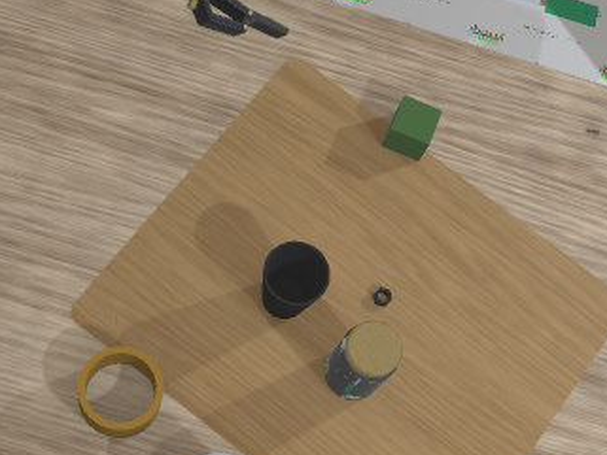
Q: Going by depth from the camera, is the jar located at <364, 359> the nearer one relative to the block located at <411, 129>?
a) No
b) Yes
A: b) Yes
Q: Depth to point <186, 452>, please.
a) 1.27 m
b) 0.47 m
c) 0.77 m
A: a) 1.27 m
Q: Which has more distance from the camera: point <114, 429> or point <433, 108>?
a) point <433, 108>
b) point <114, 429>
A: a) point <433, 108>
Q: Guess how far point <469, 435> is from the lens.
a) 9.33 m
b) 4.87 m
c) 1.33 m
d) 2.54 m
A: c) 1.33 m
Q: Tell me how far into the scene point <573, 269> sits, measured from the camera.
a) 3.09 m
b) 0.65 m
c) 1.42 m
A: c) 1.42 m
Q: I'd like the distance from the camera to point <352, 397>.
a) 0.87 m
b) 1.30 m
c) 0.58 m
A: b) 1.30 m
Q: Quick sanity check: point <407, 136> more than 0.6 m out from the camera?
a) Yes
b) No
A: a) Yes
